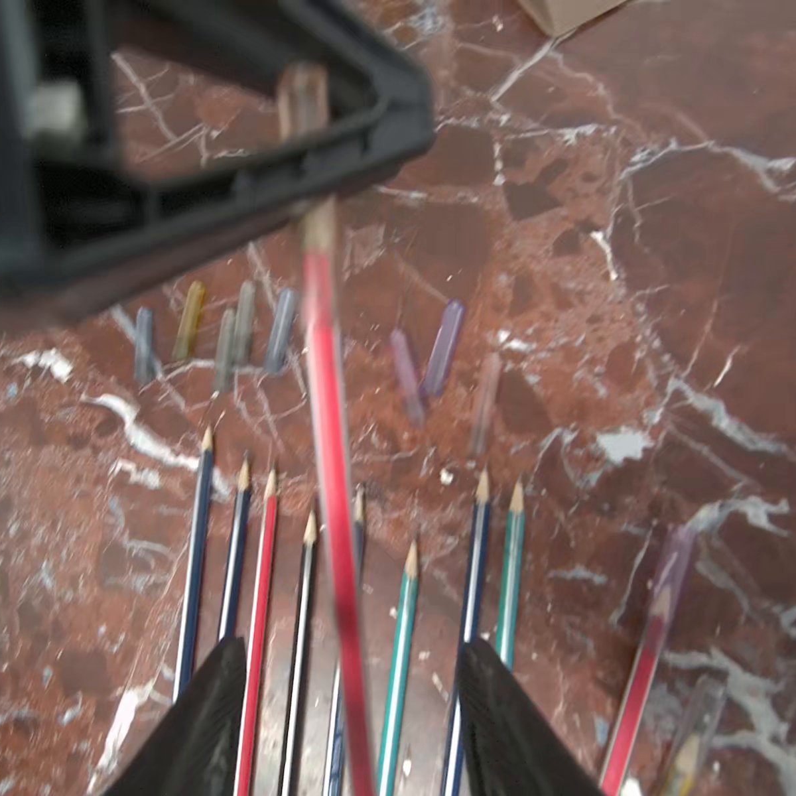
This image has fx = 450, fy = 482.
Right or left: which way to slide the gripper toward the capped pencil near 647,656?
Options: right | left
right
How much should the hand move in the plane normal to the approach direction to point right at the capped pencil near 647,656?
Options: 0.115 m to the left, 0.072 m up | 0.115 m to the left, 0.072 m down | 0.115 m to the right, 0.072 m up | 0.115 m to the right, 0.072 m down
0.115 m to the right, 0.072 m down
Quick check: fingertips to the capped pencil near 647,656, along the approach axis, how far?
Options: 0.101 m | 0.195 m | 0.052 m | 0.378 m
0.052 m
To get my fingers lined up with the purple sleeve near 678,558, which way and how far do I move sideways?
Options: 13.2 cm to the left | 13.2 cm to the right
13.2 cm to the right
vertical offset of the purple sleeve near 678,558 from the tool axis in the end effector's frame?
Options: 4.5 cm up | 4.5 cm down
4.5 cm down
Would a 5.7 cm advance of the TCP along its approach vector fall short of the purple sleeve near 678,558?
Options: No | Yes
Yes
